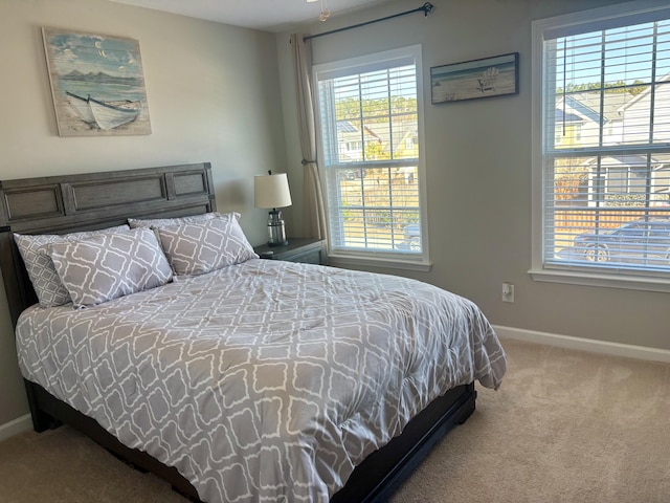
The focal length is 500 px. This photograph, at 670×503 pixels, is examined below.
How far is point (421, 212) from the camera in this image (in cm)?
376

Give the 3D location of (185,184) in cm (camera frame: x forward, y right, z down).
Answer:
(351, -105, -47)

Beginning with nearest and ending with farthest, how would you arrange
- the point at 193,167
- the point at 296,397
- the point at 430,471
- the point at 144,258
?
the point at 296,397, the point at 430,471, the point at 144,258, the point at 193,167

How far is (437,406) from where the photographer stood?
7.53 feet

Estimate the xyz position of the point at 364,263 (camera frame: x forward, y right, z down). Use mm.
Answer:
(4164, 250, 101)

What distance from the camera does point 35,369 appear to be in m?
2.54

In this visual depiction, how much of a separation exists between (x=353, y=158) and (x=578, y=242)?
1.82 meters

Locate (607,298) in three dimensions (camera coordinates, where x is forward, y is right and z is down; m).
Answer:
(3.12, 1.71, 0.29)

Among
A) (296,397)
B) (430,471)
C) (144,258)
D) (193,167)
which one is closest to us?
(296,397)

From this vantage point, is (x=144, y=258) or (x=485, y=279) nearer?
(x=144, y=258)

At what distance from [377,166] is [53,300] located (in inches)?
96.5

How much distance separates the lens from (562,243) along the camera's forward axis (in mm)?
3248

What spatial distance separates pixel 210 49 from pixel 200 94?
36 centimetres

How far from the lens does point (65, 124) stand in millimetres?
2912

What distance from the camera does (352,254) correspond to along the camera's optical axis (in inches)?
167

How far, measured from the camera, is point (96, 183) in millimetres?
2990

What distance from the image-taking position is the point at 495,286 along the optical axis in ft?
11.6

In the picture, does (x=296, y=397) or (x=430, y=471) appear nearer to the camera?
(x=296, y=397)

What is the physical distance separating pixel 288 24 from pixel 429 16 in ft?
3.82

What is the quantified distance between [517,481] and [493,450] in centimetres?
23

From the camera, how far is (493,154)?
132 inches

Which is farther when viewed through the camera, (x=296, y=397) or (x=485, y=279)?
(x=485, y=279)

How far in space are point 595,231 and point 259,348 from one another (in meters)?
2.36
